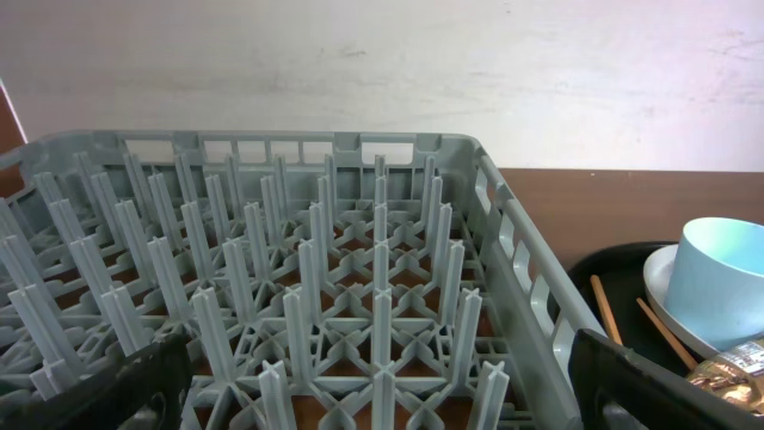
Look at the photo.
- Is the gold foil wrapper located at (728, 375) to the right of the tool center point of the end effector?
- Yes
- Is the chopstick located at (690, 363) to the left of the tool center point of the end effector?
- No
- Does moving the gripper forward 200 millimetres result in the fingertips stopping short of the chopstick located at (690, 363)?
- No
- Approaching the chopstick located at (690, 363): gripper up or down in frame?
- Down
